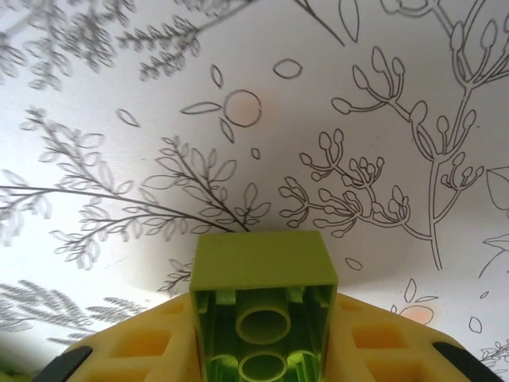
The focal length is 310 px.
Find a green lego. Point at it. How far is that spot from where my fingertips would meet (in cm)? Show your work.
Where the fingertips would meet: pixel (260, 309), depth: about 9.3 cm
Green lego: pixel (264, 286), depth: about 7.0 cm
Ahead = object depth - fingertip depth = 7.0 - 9.3 = -2.3 cm
Right of the fingertips: about 0.1 cm
Down from the fingertips: about -1.4 cm
Distance = sqrt(ahead^2 + right^2 + down^2) = sqrt((-2.3)^2 + 0.1^2 + (-1.4)^2) = 2.7 cm
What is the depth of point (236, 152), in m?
0.080
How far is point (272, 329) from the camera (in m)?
0.079
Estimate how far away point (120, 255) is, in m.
0.092
